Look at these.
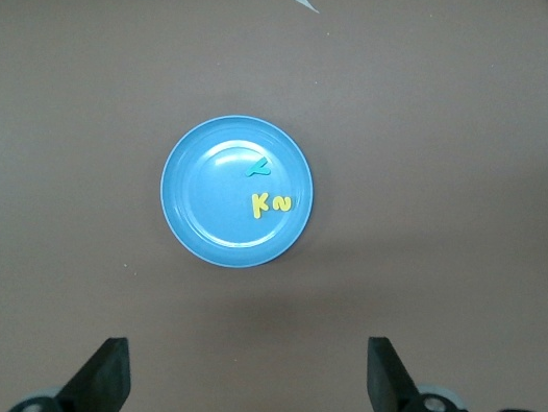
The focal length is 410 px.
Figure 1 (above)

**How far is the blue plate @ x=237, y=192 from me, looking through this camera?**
0.540 m.

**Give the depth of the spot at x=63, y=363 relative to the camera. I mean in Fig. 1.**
0.575 m.

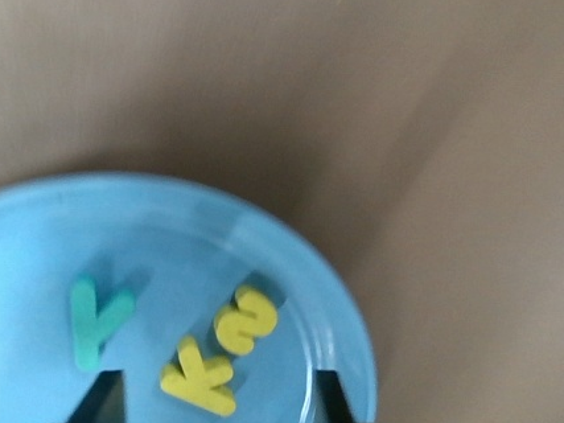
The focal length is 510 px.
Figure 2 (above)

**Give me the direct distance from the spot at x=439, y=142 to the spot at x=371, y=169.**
0.030 m.

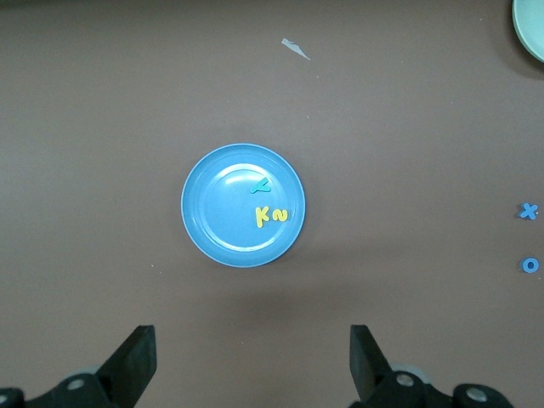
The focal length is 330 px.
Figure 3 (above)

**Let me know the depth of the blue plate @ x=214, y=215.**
0.540 m.

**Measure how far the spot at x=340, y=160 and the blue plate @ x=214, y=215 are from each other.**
0.224 m.

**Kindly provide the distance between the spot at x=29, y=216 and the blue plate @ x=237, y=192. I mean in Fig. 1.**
0.293 m.

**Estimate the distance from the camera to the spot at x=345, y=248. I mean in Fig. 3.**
0.545 m.

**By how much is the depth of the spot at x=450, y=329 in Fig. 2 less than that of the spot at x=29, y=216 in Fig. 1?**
0.324 m.

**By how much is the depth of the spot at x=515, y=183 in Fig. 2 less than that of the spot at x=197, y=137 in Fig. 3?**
0.319 m.

